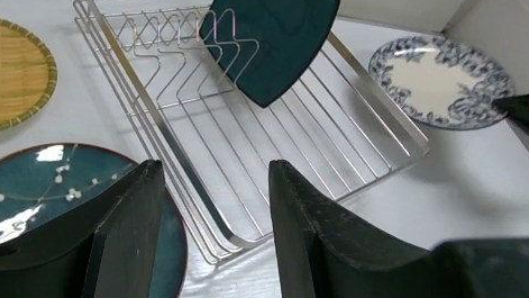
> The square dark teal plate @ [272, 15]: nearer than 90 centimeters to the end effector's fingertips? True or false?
true
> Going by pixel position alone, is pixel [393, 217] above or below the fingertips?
below
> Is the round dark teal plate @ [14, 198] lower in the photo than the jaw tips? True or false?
true
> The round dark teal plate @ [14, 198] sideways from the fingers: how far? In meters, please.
0.197 meters to the left
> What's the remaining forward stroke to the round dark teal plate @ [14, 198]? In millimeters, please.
approximately 119 millimeters
